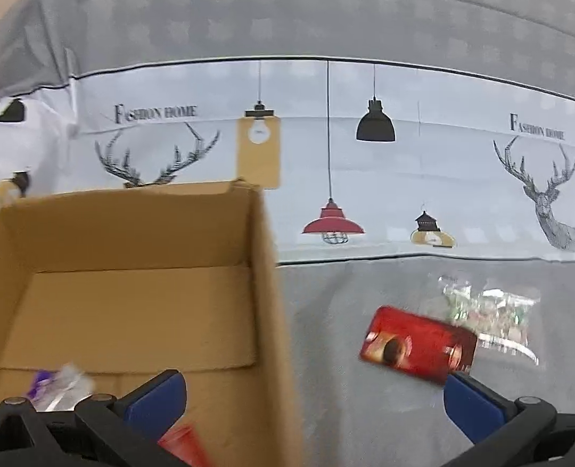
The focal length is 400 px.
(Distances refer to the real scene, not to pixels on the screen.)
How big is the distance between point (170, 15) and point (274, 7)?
15.5 cm

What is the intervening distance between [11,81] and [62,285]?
0.42m

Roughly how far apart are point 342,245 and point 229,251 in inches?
6.26

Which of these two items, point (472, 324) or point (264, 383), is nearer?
point (264, 383)

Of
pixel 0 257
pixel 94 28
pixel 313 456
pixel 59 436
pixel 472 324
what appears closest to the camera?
pixel 59 436

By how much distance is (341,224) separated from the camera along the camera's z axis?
534 millimetres

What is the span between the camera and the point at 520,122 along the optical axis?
1.855ft

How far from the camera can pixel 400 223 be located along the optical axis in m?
0.54

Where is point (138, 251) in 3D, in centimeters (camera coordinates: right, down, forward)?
(-16.0, 1.6, 40.5)

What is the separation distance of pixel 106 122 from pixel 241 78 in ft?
0.70

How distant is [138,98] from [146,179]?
126 millimetres

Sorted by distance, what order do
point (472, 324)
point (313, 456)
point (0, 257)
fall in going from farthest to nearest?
1. point (472, 324)
2. point (0, 257)
3. point (313, 456)

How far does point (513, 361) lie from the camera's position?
367 millimetres

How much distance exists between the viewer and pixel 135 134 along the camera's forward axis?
1.794 feet

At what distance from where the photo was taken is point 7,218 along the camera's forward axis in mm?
350

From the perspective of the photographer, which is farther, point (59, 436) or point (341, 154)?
point (341, 154)

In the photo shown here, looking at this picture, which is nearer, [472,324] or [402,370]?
[402,370]

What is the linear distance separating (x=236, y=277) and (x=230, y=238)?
43 mm

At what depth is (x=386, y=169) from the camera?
560mm

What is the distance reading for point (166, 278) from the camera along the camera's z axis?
41.2 centimetres

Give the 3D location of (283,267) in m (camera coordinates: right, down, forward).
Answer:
(-0.005, 0.041, 0.476)

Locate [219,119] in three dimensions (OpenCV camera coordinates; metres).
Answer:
(-0.101, -0.168, 0.560)

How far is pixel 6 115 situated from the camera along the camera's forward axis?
0.47 meters
